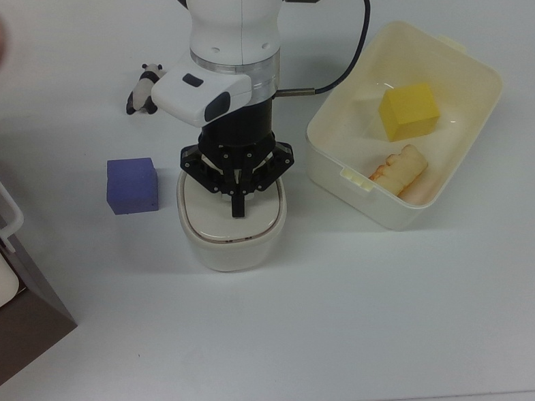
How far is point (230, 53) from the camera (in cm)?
54.6
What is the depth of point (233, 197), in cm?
70.1
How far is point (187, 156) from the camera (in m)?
0.666
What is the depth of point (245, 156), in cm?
65.3
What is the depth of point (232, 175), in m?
0.672
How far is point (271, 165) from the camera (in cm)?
68.4
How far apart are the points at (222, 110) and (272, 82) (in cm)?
6.0
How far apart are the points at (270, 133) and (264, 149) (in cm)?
2.0
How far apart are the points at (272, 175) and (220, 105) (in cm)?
15.2
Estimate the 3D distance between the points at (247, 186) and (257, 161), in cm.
3.7
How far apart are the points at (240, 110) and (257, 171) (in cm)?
12.4
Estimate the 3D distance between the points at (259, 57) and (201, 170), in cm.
17.2
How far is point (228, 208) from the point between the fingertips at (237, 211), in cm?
1.8
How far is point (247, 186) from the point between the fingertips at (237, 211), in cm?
5.4
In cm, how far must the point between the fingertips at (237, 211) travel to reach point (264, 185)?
6.1
